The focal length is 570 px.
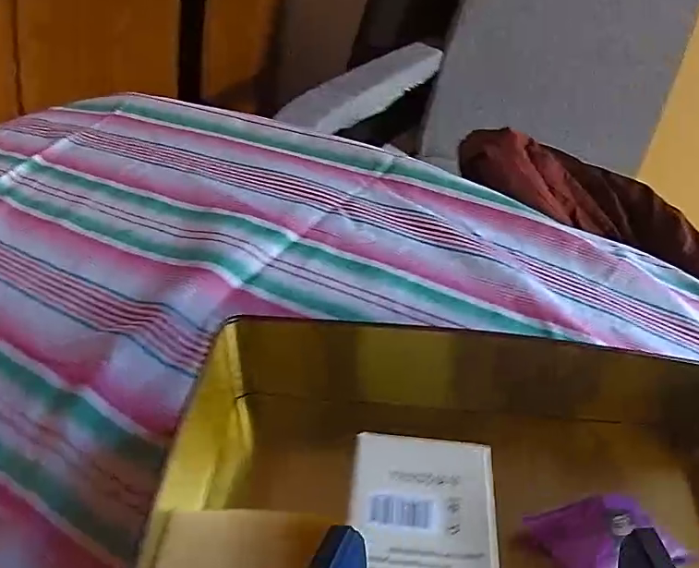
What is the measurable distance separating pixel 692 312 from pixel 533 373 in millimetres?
190

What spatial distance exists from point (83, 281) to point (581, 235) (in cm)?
38.6

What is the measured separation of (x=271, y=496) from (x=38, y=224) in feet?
1.044

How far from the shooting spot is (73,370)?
0.293 metres

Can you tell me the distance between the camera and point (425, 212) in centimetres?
43.3

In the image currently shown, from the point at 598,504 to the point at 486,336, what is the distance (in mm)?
91

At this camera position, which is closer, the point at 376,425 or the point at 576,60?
the point at 376,425

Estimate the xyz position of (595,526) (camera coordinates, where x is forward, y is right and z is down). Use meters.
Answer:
(0.197, 0.097, 0.097)

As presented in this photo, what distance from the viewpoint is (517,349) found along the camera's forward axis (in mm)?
254

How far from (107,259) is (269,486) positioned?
22.1 cm

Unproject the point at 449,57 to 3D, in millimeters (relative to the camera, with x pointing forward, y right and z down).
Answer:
(922, 151, -397)

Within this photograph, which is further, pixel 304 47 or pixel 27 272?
pixel 304 47

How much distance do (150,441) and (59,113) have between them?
20.38 inches

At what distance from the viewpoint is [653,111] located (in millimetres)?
794

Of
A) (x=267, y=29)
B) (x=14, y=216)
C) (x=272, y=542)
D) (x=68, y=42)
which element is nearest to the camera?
(x=272, y=542)

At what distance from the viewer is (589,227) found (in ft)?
1.629

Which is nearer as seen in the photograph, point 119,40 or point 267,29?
point 119,40

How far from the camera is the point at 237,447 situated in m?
0.257

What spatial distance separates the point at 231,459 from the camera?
0.251 metres

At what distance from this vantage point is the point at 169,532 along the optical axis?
183 millimetres

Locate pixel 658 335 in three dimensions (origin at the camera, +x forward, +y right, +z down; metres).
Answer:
(0.341, 0.207, 0.030)

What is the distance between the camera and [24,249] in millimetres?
387

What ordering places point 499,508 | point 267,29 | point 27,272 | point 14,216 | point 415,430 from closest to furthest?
point 499,508
point 415,430
point 27,272
point 14,216
point 267,29
